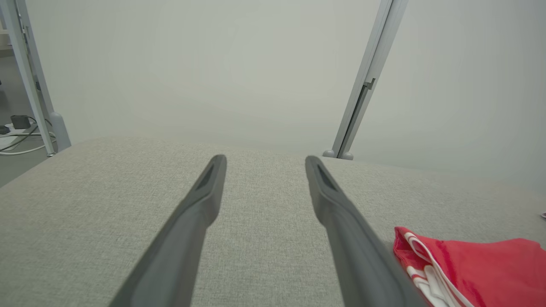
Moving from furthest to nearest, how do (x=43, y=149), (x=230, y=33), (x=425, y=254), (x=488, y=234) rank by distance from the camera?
(x=43, y=149) → (x=230, y=33) → (x=488, y=234) → (x=425, y=254)

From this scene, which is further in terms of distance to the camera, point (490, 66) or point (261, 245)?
point (490, 66)

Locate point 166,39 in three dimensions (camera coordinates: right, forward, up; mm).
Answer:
(-305, 596, 312)

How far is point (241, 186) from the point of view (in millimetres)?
310

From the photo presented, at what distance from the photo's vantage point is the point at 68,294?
0.519 feet

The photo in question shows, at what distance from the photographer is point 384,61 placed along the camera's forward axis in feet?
2.008

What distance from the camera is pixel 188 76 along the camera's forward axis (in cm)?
64.4

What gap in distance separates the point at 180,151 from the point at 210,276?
0.827 ft

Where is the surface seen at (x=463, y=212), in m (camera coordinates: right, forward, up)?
(0.310, 0.327, -0.108)

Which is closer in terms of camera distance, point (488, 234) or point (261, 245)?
point (261, 245)

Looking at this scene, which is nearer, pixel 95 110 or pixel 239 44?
pixel 239 44

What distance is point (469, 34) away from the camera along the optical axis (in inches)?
22.39

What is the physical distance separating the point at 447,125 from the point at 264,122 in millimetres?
630

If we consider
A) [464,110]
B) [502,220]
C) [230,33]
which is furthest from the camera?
[464,110]

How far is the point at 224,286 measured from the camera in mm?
184

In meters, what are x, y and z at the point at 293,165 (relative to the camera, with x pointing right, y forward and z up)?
(0.040, 0.392, -0.036)

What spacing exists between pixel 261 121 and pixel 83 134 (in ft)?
2.176

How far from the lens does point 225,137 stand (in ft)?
2.418

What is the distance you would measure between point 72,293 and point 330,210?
8.90 inches

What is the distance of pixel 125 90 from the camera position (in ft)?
2.196

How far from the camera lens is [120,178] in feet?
0.958

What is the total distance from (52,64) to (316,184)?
3.122ft

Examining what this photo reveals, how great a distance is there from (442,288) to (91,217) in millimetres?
364
